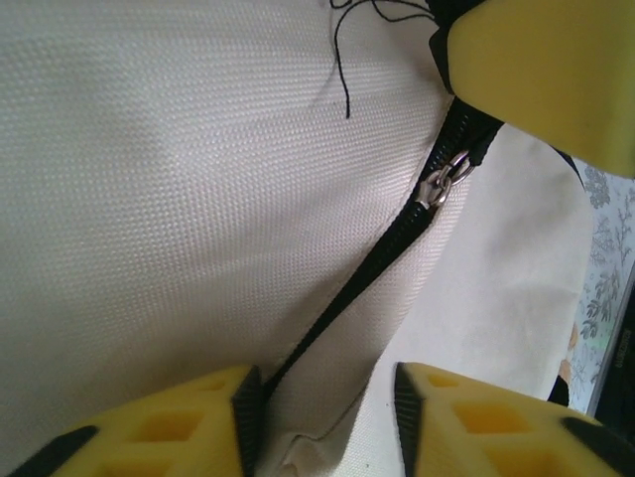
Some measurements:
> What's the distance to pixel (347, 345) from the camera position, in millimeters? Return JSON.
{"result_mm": 101}
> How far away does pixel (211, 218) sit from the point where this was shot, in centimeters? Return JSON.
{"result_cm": 7.9}
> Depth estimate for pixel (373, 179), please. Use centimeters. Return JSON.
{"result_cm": 10.1}
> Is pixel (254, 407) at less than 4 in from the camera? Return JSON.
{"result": true}
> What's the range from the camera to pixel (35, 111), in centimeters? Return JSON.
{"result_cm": 6.3}
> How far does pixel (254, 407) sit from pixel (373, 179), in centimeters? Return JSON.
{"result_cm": 6.3}
